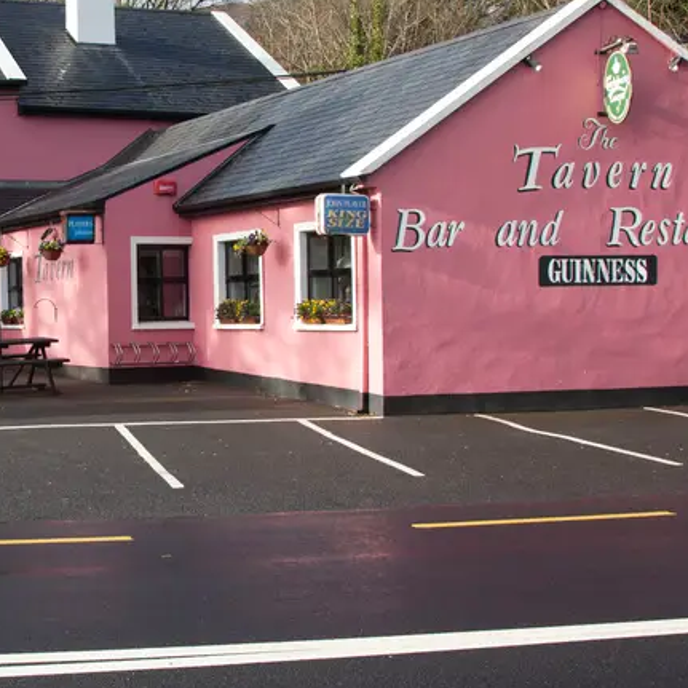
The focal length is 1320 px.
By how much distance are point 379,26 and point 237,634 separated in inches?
1327

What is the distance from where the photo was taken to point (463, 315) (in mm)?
16478

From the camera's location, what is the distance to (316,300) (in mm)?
17680

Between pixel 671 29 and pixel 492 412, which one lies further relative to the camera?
pixel 671 29

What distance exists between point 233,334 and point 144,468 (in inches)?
324

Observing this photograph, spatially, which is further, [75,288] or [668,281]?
[75,288]

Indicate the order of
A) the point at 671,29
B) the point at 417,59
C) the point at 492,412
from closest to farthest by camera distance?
the point at 492,412
the point at 417,59
the point at 671,29

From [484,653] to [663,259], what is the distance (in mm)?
12179

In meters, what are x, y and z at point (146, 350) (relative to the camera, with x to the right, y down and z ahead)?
(-3.22, 0.10, 21.33)

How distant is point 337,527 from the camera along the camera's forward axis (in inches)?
366

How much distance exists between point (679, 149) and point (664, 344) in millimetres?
2572

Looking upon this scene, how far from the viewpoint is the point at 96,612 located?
266 inches

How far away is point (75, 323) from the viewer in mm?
22481

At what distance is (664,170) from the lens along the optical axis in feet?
57.0

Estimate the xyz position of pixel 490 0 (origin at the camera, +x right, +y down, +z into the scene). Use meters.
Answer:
(4.74, -11.10, 42.68)

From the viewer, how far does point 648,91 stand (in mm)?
17324

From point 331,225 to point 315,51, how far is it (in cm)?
2882

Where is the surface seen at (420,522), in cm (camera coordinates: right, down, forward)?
(55, 128, 951)

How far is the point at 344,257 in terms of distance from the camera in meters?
17.4

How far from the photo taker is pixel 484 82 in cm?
1647

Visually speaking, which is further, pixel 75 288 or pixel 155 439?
pixel 75 288

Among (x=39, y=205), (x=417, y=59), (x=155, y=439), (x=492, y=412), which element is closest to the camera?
(x=155, y=439)

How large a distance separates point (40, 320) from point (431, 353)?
421 inches
